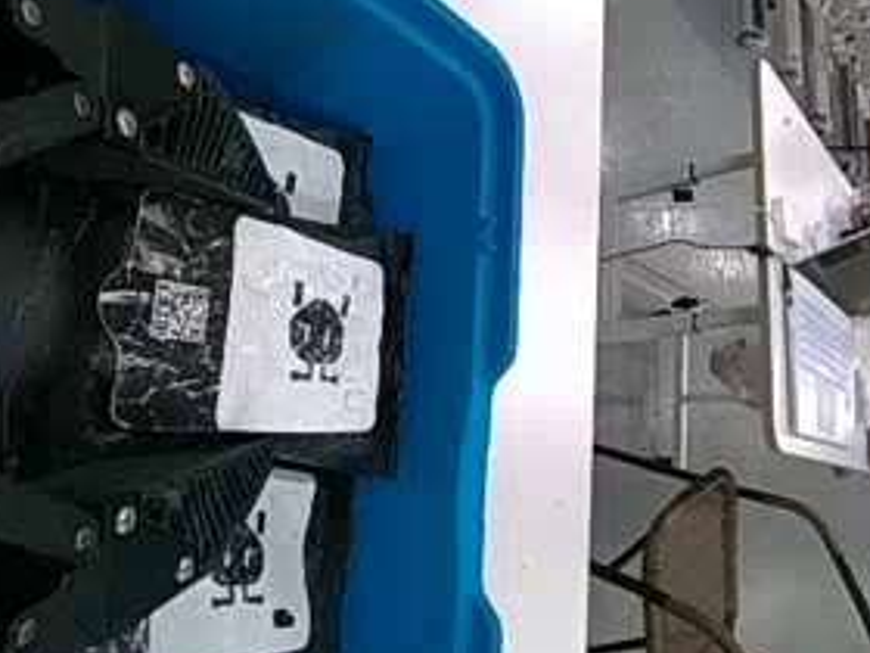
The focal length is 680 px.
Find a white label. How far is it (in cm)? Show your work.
Pixel: (299, 380)
Edge pixels: (294, 429), (314, 243)
Size in the image = √((314 - 294)² + (429 - 243)²) = 187 px
Physical size ≈ 5.7 cm
Depth = focal length · physical size / size in the image = 680 · 5.7 / 187 = 20.7 cm
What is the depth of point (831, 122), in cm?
406.7
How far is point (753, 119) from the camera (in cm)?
101.1
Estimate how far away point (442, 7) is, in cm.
23.1
